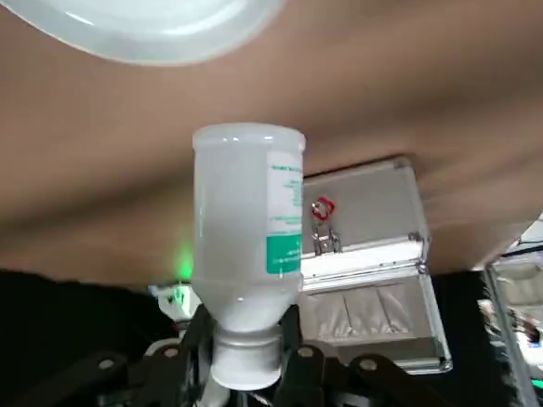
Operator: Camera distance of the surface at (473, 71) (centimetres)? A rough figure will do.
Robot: The z-distance from the camera to the surface at (473, 71) is 34 centimetres.
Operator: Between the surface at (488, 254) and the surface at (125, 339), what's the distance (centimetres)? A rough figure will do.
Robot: Taking depth into account, the surface at (488, 254) and the surface at (125, 339) are 120 centimetres apart.
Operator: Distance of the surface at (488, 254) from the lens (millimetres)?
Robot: The z-distance from the camera to the surface at (488, 254) is 1210 millimetres.
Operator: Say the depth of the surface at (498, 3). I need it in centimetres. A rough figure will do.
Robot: The estimated depth of the surface at (498, 3) from the camera is 27 centimetres.
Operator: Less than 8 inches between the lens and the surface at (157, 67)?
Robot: Nope.
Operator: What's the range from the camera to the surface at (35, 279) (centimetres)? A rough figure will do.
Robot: The range from the camera to the surface at (35, 279) is 89 centimetres.
